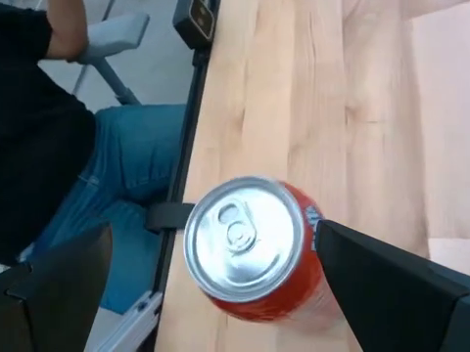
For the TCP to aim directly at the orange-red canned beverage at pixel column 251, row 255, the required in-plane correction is 1.4 cm right and 1.7 cm down.
